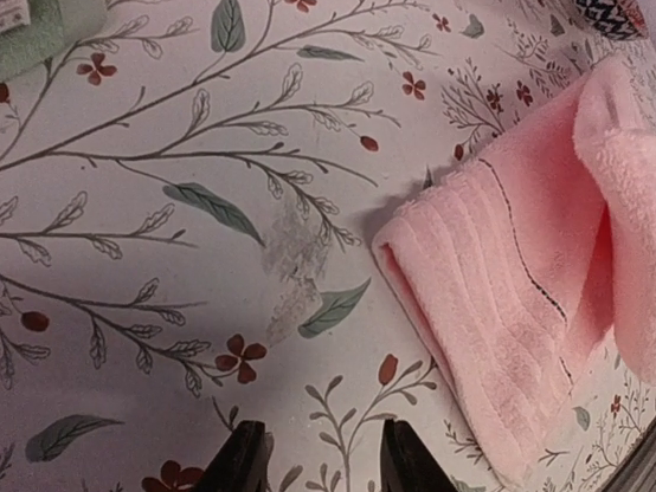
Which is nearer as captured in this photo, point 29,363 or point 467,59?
point 29,363

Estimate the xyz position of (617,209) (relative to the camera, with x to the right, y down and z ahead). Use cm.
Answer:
(10.4, -1.2, 12.0)

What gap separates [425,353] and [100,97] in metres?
0.146

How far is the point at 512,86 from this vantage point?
0.205 metres

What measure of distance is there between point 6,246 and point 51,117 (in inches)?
1.61

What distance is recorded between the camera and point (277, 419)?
12.0 cm

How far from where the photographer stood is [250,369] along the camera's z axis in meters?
0.118

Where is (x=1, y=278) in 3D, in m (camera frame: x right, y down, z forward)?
(-0.091, 0.010, 0.087)

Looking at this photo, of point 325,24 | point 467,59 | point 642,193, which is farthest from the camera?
point 467,59

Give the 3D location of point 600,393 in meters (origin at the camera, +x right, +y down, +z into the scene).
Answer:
(0.182, 0.099, 0.215)

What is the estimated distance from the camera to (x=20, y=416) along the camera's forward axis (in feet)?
0.276

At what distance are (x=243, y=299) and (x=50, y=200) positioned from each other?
0.216 ft

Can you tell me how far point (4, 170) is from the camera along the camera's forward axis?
0.296ft

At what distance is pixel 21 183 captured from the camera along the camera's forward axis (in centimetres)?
9.3

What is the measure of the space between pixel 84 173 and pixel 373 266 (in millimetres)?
101

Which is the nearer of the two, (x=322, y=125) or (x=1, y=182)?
(x=1, y=182)

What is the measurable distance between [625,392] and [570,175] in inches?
7.18

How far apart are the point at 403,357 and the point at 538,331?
77 millimetres

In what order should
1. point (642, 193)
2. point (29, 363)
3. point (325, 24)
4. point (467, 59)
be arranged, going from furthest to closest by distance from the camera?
point (467, 59) → point (325, 24) → point (642, 193) → point (29, 363)

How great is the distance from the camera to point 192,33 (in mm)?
123

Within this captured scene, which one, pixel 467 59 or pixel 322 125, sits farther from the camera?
pixel 467 59

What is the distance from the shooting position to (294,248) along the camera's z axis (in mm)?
130

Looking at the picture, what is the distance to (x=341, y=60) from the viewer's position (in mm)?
150
